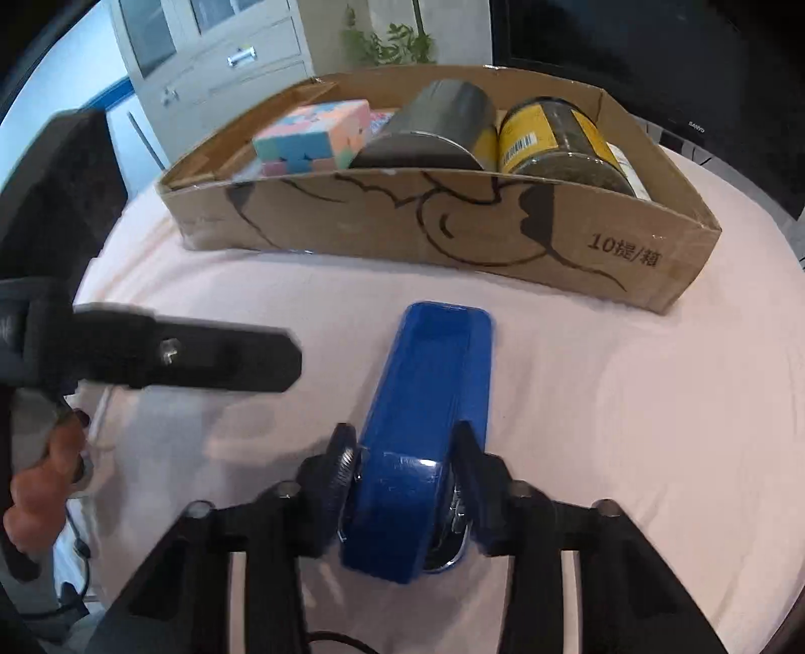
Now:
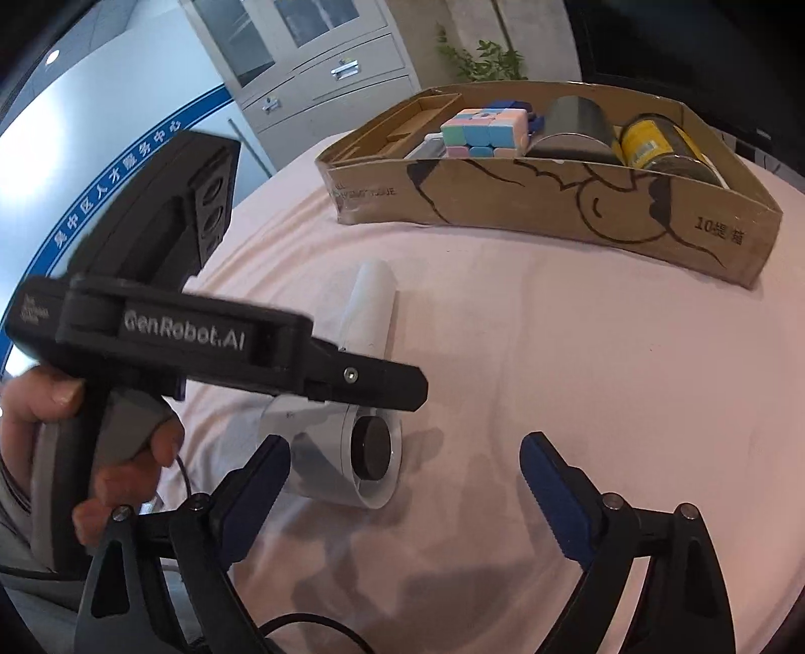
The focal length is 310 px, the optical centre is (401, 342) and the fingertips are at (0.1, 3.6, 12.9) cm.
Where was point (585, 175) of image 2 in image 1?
[427, 186]
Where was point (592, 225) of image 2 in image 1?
[441, 246]
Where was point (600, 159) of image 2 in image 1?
[452, 164]
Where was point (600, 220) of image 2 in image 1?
[452, 240]
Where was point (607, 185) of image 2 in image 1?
[459, 198]
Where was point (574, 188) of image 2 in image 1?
[413, 204]
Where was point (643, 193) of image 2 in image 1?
[511, 205]
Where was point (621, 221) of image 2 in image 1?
[481, 240]
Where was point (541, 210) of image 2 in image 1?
[374, 231]
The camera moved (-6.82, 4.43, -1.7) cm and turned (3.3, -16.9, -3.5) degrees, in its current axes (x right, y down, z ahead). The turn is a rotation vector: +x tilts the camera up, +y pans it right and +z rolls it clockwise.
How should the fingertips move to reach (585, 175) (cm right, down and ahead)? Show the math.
Same point in image 1: (427, 186)
Lens distortion: too large to triangulate
Depth: about 16.7 cm
Right of the camera: about 13.0 cm
Down from the camera: about -11.9 cm
Offset = (right, down, depth) - fingertips = (13.0, -11.9, 16.7) - (0.1, 3.6, 12.9) = (12.9, -15.5, 3.8) cm
Would closing now pinch that exact spot? no
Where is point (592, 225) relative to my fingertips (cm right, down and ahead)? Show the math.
Same point in image 1: (441, 246)
Lens distortion: too large to triangulate
Depth: about 19.9 cm
Right of the camera: about 15.1 cm
Down from the camera: about -9.3 cm
Offset = (right, down, depth) - fingertips = (15.1, -9.3, 19.9) - (0.1, 3.6, 12.9) = (15.0, -12.9, 7.0) cm
Would closing now pinch that exact spot? no
